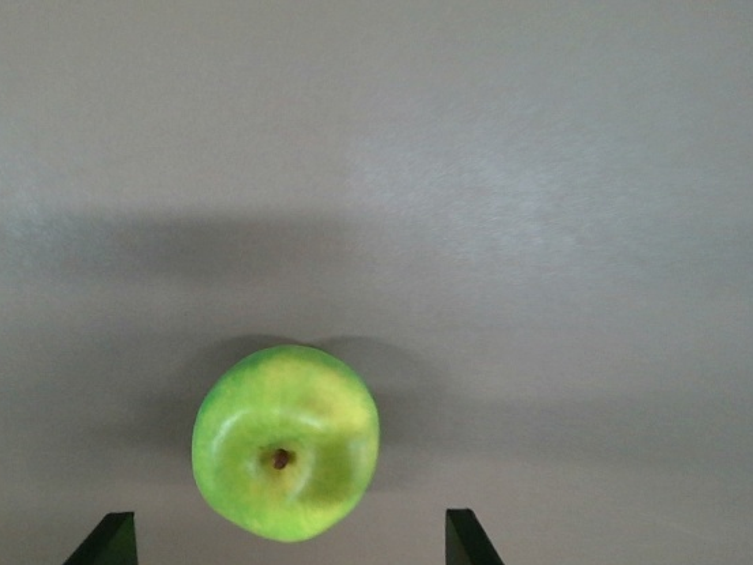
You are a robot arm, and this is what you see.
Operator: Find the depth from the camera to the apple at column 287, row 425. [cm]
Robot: about 20 cm
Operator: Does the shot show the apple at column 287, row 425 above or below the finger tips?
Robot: above
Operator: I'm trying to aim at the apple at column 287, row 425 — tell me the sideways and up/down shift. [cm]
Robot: 0 cm left and 2 cm up
